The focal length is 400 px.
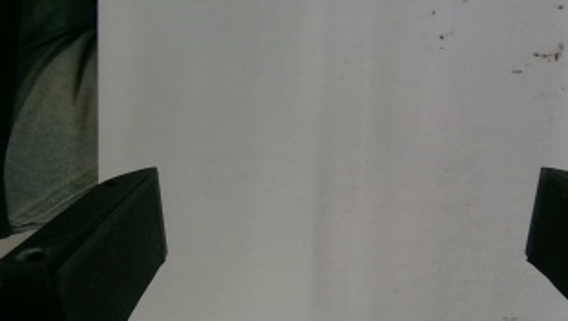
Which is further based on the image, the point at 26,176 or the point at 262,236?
the point at 26,176

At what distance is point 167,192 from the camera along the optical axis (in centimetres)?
22.4

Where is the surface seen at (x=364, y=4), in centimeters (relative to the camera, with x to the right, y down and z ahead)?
(4.2, -8.1, 20.4)

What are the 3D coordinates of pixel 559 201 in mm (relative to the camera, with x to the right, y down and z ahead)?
(60, 9, 82)

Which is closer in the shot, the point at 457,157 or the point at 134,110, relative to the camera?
the point at 457,157

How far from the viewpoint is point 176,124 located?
8.73 inches

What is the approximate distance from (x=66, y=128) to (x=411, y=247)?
0.920 feet

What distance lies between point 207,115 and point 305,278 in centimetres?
10.3

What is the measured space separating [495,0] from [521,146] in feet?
0.247

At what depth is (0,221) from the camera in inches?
14.00

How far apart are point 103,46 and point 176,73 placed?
4.6cm

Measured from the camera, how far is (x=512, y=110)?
19.3 cm

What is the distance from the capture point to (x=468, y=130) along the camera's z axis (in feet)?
0.647

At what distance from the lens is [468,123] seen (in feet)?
0.647

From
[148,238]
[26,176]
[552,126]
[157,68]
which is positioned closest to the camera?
[148,238]

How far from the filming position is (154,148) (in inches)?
8.82

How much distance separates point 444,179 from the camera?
199 mm

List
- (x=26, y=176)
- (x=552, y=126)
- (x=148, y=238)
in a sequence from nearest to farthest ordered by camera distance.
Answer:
1. (x=148, y=238)
2. (x=552, y=126)
3. (x=26, y=176)

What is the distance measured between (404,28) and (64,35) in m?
0.312

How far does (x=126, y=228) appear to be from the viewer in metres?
0.081

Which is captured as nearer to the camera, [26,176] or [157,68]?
[157,68]

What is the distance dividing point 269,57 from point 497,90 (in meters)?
0.119

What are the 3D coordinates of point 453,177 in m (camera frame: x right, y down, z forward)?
(0.087, 0.009, 0.199)
